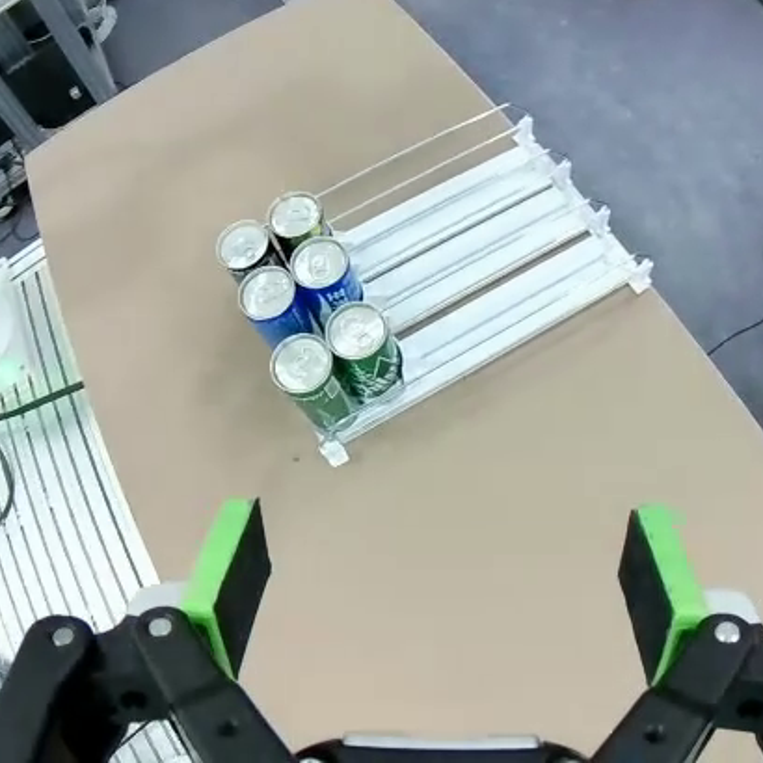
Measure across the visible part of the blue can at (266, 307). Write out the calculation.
Actual size ≈ 4.6 cm
Opposite edges: (249, 316), (296, 294)
Size in the image = √((296 − 249)² + (316 − 294)²) = 52 px
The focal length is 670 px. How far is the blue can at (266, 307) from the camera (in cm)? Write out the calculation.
Distance from the camera = focal length × actual size ÷ size in the image = 670 × 4.6 ÷ 52 = 59.3 cm
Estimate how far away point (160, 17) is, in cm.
222.3
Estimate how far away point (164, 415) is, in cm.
68.3
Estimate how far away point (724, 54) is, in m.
1.961
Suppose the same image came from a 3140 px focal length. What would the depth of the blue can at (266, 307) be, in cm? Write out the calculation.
Distance from the camera = focal length × actual size ÷ size in the image = 3140 × 4.6 ÷ 52 = 277.8 cm
